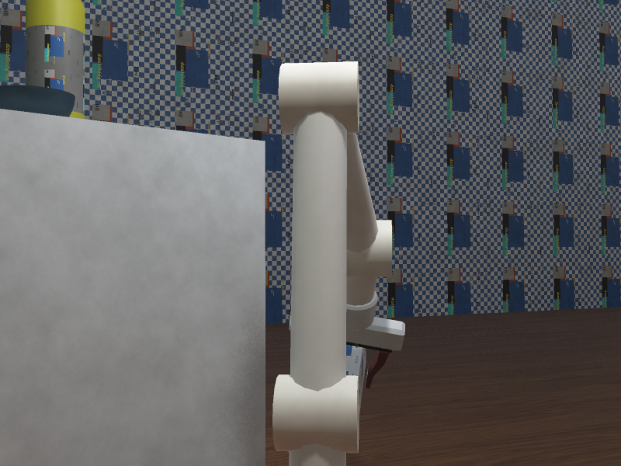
[request] Give the depth of point <260, 422> relative to the camera. Say it as you would aloud.
[reply] ninety-five centimetres
[request] In this picture, how far from the camera is point <182, 437>? Say it as you would aloud.
[reply] eighty-seven centimetres
[request] Tell me the distance from the viewpoint to point <340, 439>. Say it as you would aloud.
[reply] sixty-seven centimetres
[request] What's the camera's distance to point <142, 409>? Say it as you would aloud.
[reply] eighty-three centimetres
[request] Is point <66, 431> out past 30 centimetres from the camera?
[reply] yes
[request] What's the camera depth reading for point <244, 376>? Say it as you would aloud.
[reply] ninety-three centimetres
